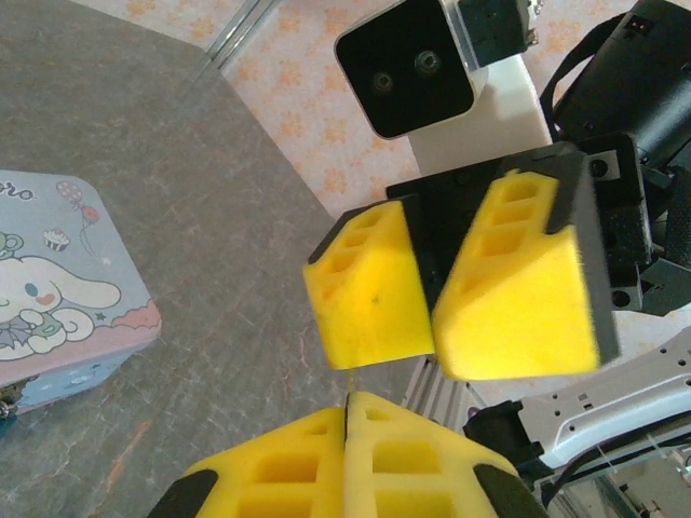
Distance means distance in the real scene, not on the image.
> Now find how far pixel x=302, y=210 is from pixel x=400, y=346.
0.592 m
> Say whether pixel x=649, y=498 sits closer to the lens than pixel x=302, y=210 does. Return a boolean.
false
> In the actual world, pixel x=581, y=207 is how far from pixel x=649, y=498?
1.449 m
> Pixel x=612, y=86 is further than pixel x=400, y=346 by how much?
0.042 m
